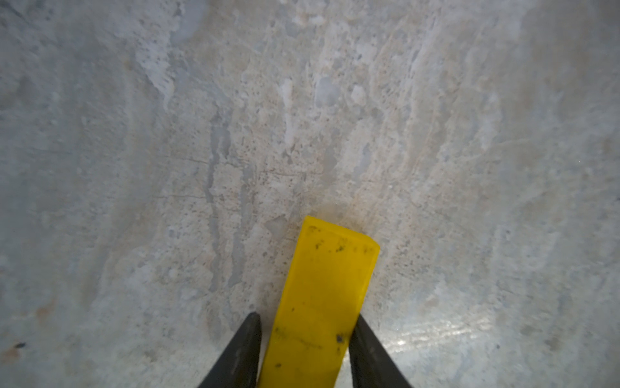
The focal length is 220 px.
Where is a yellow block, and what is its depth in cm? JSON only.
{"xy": [334, 259], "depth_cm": 7.9}
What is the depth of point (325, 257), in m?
0.079
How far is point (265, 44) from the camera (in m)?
0.087
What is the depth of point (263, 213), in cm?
9.3
